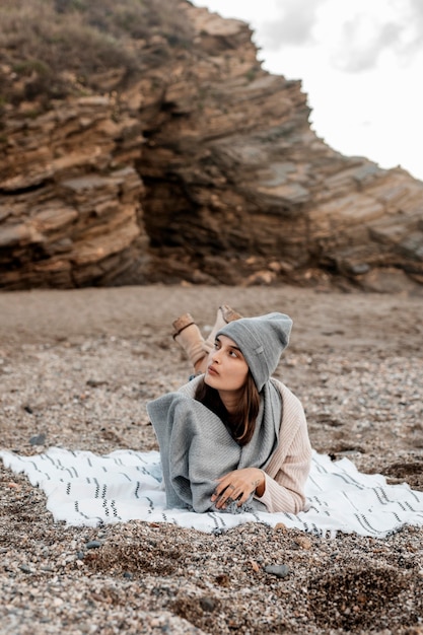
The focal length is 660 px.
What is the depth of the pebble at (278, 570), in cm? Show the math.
Edge pixels: (264, 571), (290, 571)
Actual size: about 11.6 cm
Apparent size = 290 - 264 = 26 px
Distance from the camera = focal length * actual size / apparent size = 660 * 11.6 / 26 = 294.5 cm
